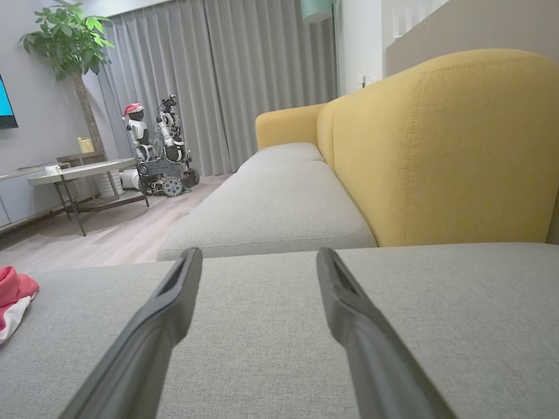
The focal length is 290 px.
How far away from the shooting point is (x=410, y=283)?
0.392 meters

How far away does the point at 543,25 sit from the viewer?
2.040ft

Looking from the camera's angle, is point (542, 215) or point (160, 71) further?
point (160, 71)

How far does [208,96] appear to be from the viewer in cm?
363.4

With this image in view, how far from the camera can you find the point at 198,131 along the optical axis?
147.60 inches

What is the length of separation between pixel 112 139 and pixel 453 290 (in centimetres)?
432.1

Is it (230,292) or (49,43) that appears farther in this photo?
(49,43)

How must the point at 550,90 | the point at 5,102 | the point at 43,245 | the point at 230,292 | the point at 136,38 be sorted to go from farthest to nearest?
the point at 136,38 > the point at 5,102 > the point at 43,245 > the point at 550,90 > the point at 230,292

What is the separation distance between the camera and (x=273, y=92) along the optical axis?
3.583 metres

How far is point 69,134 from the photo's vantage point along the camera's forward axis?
3031 millimetres

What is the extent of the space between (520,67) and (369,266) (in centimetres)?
44.4

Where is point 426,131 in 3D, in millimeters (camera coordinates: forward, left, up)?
(572, -271, 143)

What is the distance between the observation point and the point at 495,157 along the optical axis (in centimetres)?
56.3

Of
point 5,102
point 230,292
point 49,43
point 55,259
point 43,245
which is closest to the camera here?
point 230,292

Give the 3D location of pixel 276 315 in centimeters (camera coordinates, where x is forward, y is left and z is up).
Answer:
(34.6, 0.4, -12.9)

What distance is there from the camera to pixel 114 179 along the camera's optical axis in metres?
3.236

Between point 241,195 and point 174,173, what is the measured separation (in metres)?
2.252

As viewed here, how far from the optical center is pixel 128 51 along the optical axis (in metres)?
3.555

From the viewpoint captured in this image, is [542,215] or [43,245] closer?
[542,215]

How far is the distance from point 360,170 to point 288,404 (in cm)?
78.3

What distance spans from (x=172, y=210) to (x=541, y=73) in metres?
2.336

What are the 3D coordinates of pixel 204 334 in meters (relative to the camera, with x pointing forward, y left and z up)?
(0.322, 0.086, -0.145)

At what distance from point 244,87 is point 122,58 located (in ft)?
5.171
